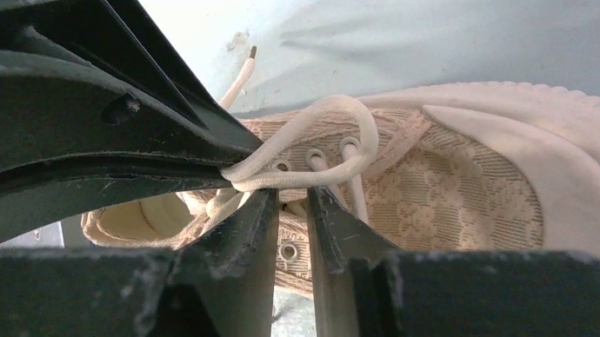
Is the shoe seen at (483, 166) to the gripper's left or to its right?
right
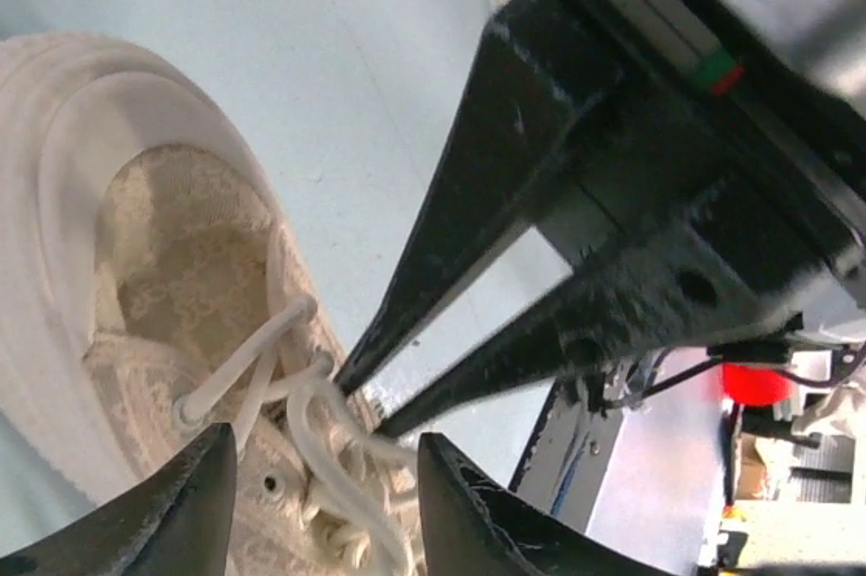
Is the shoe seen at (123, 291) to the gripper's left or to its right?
left
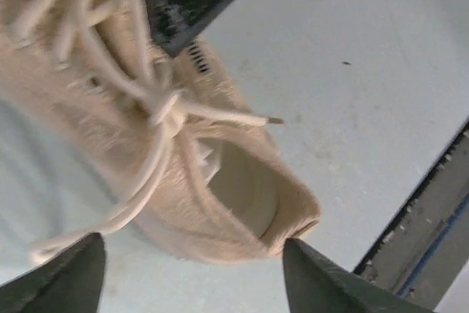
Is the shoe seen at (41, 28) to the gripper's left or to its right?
left
